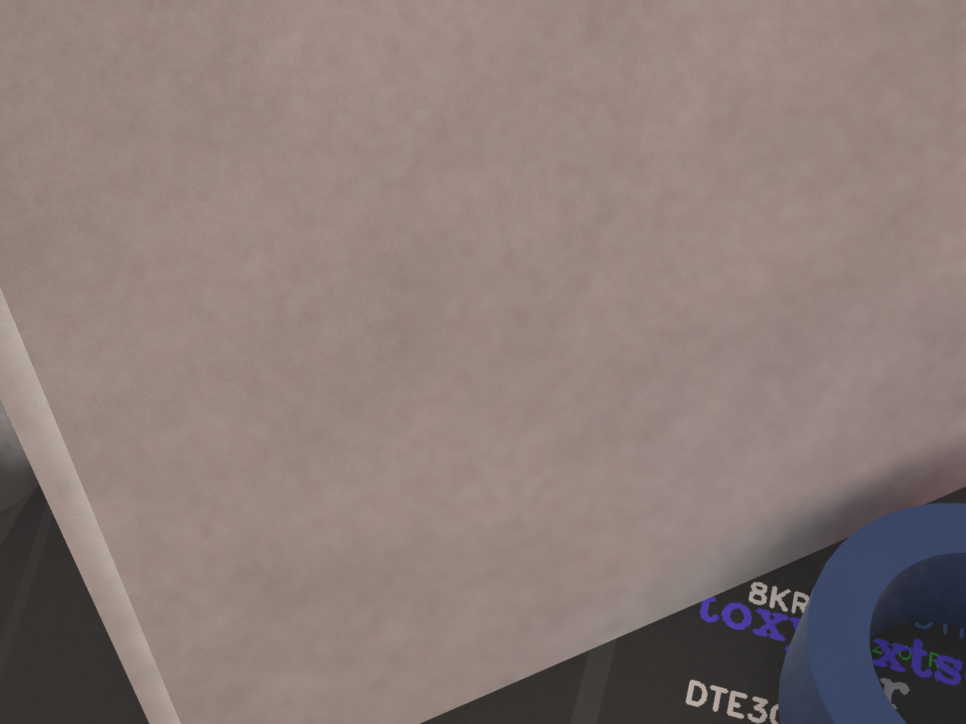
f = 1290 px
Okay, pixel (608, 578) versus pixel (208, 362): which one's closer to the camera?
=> Of the two, pixel (608, 578) and pixel (208, 362), the one nearest the camera is pixel (208, 362).
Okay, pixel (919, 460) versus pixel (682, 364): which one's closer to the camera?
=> Of the two, pixel (919, 460) and pixel (682, 364), the one nearest the camera is pixel (682, 364).
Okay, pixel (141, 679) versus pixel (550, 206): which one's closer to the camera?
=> Of the two, pixel (141, 679) and pixel (550, 206), the one nearest the camera is pixel (550, 206).
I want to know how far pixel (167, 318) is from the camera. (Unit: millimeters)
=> Pixel (167, 318) has a depth from the camera of 245 mm.
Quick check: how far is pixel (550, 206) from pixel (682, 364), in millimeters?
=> The direct distance between pixel (550, 206) and pixel (682, 364) works out to 86 mm.
